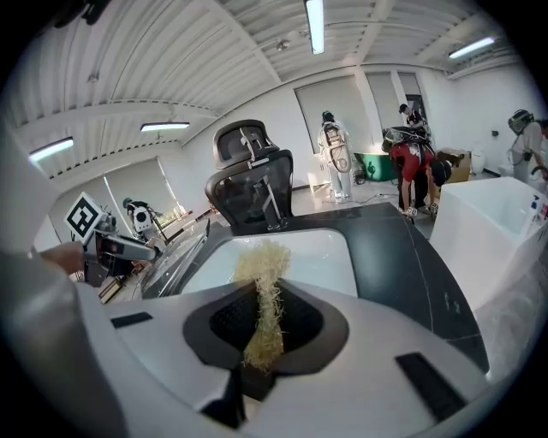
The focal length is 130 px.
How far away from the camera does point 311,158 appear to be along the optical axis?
3.017m

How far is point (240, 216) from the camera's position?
64.5cm

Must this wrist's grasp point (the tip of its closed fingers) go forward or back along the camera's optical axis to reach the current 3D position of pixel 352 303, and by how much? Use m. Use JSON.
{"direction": "back", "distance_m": 0.049}

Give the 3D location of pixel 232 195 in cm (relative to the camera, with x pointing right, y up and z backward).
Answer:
(-18.2, 9.5, -57.8)

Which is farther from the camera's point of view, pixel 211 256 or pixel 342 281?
pixel 211 256

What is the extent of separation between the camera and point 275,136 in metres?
3.013

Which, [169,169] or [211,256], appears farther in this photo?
[169,169]

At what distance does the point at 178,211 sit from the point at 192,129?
8.931 feet

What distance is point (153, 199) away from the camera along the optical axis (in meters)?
3.032

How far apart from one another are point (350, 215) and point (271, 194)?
0.867 ft

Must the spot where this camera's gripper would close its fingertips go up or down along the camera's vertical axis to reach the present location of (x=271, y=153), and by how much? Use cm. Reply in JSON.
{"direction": "up", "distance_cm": 36.0}

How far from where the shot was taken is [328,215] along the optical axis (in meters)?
0.413

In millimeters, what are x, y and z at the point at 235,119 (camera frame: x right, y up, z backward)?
(-1000, 2686, -3025)

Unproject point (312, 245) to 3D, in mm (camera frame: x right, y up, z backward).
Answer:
(108, -79, -327)

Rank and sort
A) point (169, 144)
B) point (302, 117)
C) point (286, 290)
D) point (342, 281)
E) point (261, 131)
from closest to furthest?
point (286, 290)
point (342, 281)
point (261, 131)
point (302, 117)
point (169, 144)

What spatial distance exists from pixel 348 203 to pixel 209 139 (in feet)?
13.823

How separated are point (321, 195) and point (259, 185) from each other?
273.2 centimetres

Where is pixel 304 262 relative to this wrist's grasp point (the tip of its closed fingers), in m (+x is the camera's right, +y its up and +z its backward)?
(0.082, -0.055, -0.180)

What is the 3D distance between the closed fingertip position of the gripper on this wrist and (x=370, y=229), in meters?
0.317

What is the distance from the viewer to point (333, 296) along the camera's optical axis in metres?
0.069

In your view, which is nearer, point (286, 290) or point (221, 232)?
point (286, 290)

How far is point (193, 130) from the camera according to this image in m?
3.385

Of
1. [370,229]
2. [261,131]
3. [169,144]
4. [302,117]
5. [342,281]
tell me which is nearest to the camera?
[342,281]

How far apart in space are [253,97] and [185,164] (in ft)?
10.214

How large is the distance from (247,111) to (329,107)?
2090 millimetres

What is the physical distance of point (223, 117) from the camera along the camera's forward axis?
10.083 feet

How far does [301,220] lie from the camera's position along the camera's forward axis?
0.442 meters
